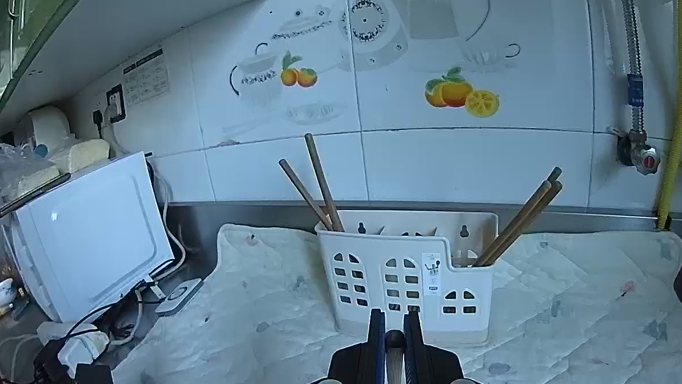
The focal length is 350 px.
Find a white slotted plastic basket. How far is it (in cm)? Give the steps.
Pixel: (395, 260)
Endpoints: (326, 275), (491, 280)
Span in pixels = sqrt((491 - 326)**2 + (280 - 275)**2) = 165 px
Actual span ~ 18.4 cm
Depth = focal length * actual span / span in pixels = 350 * 18.4 / 165 = 39.0 cm
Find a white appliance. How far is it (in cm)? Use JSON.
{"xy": [87, 273], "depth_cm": 44.2}
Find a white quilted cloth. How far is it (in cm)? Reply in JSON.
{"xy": [591, 327], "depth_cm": 37.9}
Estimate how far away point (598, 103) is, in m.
0.38
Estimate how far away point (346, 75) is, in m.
0.47
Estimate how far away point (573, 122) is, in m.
0.41
